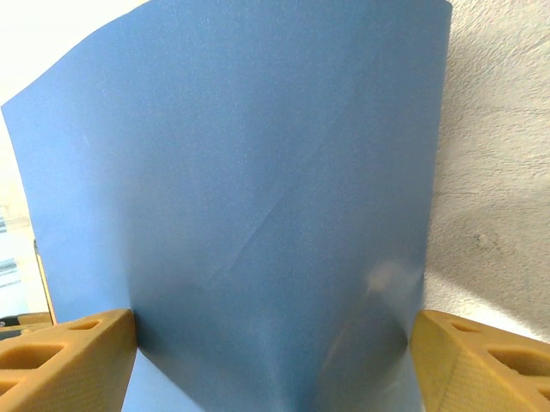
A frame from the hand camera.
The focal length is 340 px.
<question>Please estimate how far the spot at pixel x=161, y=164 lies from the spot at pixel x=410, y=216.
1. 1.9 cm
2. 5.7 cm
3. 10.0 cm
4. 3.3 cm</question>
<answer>2</answer>
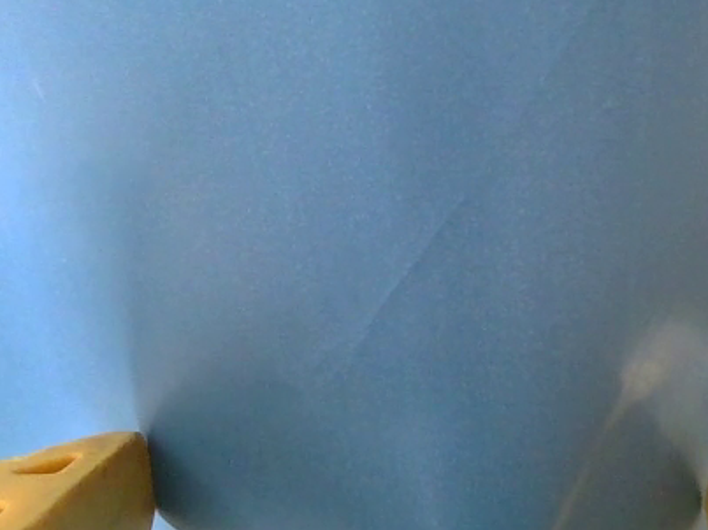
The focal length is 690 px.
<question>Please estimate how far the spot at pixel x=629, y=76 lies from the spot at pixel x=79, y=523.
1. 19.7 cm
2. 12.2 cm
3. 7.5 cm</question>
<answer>3</answer>
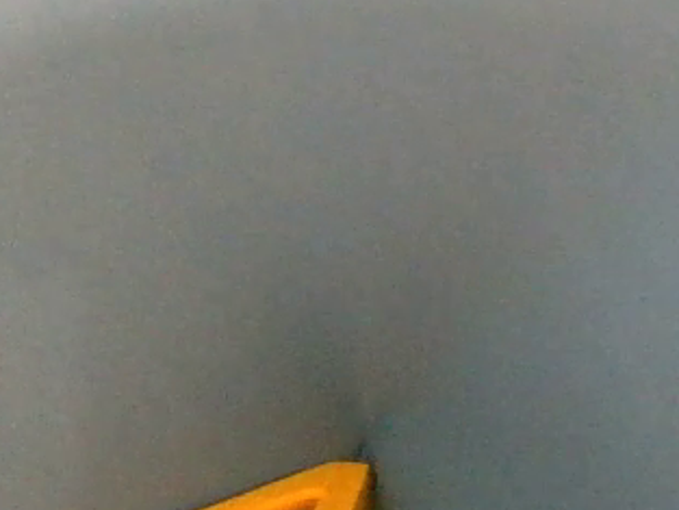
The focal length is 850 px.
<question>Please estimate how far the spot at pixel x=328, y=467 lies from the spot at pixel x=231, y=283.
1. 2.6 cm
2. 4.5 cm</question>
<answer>1</answer>
